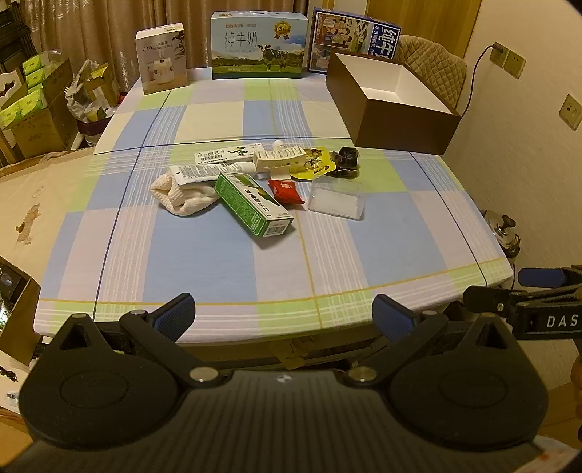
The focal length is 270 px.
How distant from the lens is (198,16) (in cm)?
118.0

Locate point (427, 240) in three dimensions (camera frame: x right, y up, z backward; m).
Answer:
(0.234, -0.015, -0.401)

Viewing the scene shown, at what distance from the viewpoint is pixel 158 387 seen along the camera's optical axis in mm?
51

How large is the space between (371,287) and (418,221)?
16.6 cm

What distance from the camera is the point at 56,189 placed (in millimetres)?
769

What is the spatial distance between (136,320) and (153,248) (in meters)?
0.299

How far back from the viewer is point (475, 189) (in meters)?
0.922

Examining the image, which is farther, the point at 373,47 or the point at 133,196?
the point at 373,47

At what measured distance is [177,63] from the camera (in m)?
0.607

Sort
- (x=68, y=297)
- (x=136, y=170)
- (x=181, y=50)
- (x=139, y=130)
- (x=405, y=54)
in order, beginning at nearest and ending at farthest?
(x=68, y=297) → (x=136, y=170) → (x=139, y=130) → (x=181, y=50) → (x=405, y=54)

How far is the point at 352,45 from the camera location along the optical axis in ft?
2.285

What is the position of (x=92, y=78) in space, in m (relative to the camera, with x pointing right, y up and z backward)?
(-0.874, 0.695, -0.860)

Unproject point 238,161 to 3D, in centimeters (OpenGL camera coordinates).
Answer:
(-7.9, 12.1, -45.3)

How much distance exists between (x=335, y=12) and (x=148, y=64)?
56.3 centimetres

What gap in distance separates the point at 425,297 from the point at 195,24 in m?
1.763

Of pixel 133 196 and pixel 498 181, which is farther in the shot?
pixel 498 181

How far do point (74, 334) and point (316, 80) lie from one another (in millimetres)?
863

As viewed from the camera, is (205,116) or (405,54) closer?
(205,116)

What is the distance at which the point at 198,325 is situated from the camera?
0.295m

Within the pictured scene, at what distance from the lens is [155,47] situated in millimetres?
539

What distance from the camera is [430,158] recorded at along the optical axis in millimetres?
551

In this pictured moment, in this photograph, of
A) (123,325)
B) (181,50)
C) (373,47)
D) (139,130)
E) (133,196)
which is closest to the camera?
(123,325)

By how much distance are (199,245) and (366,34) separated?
2.603 ft
